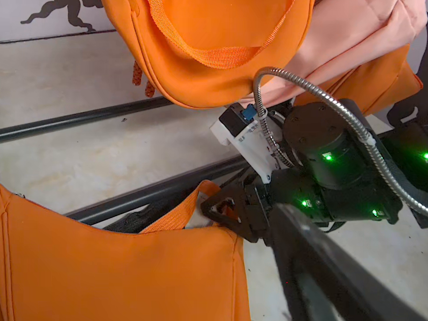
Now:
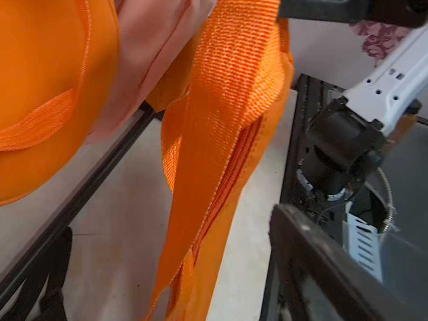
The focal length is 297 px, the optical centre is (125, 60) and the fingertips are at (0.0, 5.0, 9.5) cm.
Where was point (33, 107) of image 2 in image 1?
[221, 46]
